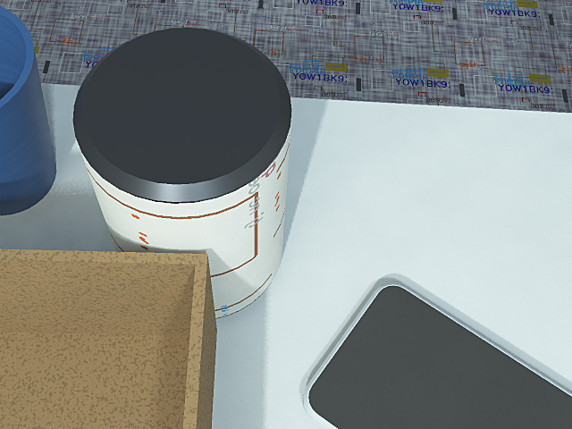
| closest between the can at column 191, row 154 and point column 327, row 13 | the can at column 191, row 154 |
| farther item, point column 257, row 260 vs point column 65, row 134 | point column 65, row 134 |
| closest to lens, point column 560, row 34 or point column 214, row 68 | point column 214, row 68 |
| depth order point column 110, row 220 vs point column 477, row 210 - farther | point column 477, row 210 |
